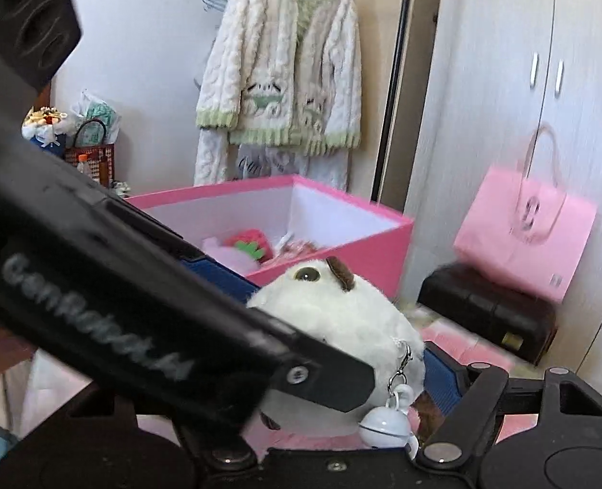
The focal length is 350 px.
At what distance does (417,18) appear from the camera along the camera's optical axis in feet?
3.523

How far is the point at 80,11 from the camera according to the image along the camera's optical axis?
1.012 metres

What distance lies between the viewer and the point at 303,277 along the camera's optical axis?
13.3 cm

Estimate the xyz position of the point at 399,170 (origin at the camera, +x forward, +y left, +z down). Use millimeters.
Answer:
(1304, -370, -286)

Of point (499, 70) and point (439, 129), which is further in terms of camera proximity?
point (439, 129)

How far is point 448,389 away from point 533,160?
938 mm

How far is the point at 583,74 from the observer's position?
63.2 cm

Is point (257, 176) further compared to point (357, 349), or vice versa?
point (257, 176)

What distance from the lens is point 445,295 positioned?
830 millimetres

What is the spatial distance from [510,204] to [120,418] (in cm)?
92.8

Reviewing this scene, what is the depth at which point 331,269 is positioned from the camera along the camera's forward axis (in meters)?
0.133

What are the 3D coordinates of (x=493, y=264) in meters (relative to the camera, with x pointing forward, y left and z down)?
(0.786, -0.470, 0.045)

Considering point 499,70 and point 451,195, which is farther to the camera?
point 451,195

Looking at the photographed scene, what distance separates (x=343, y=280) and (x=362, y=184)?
4.107 feet

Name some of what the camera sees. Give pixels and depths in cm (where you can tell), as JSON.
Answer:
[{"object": "small white bell", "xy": [386, 428]}, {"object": "plush", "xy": [345, 313], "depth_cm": 12.0}]

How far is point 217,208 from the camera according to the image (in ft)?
1.484

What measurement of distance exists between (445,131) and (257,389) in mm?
1052

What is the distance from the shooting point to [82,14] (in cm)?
102.0
